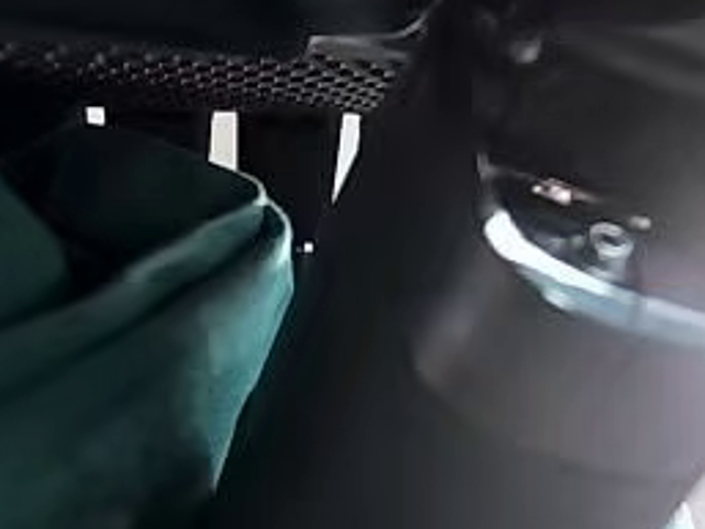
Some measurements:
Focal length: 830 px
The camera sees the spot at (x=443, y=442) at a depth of 64 millimetres.
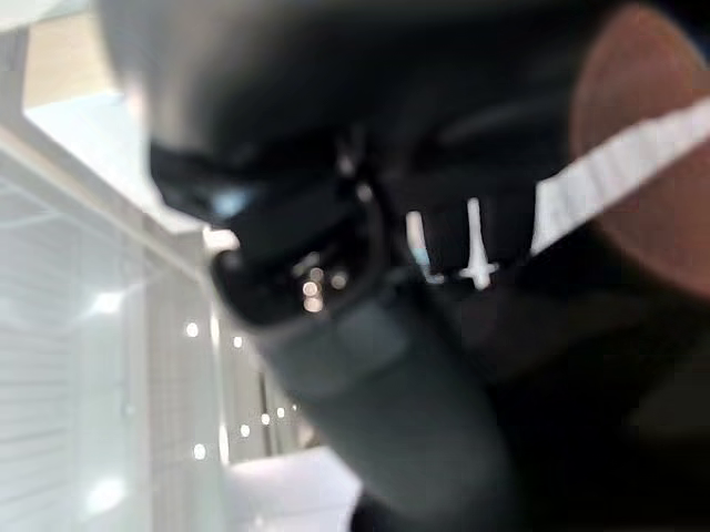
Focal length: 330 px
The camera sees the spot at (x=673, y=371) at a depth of 73 millimetres.
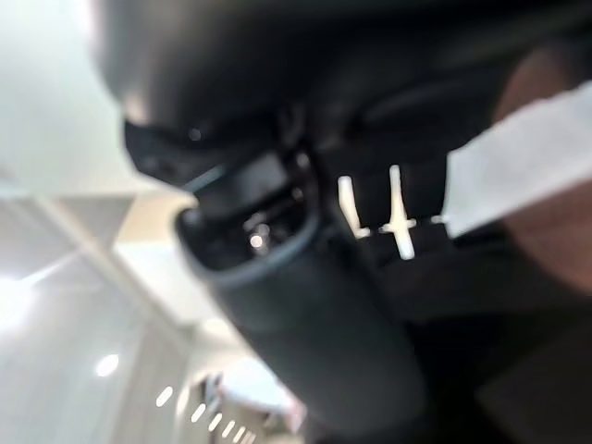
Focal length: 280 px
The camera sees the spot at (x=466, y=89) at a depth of 49 millimetres.
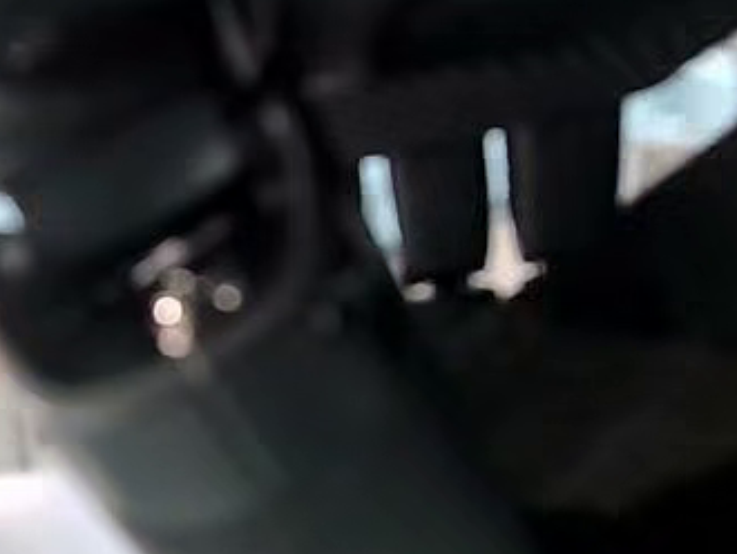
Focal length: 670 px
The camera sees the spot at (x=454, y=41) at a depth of 65 millimetres.
